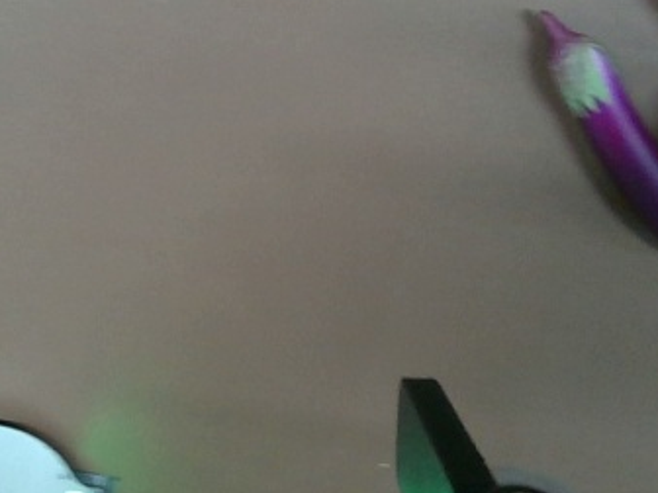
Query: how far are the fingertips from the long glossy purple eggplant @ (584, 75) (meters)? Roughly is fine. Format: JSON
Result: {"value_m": 0.45}
